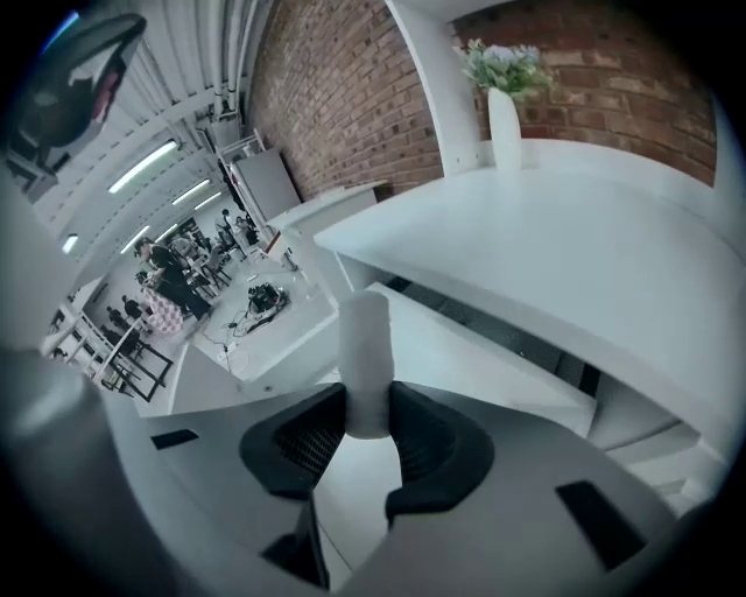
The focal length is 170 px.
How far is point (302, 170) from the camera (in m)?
1.55
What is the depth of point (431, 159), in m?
0.61
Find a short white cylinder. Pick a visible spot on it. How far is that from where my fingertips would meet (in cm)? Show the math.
Where the fingertips would meet: at (359, 377), depth ≈ 10.7 cm
Short white cylinder: at (365, 349), depth ≈ 10.2 cm
Ahead = object depth − fingertip depth = 10.2 − 10.7 = -0.5 cm
Right of the fingertips ≈ 0.4 cm
Down from the fingertips ≈ -2.1 cm
Distance = √(ahead² + right² + down²) = √((-0.5)² + 0.4² + (-2.1)²) = 2.2 cm
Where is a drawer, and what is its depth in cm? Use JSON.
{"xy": [477, 367], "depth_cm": 18.3}
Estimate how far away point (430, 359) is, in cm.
24.3
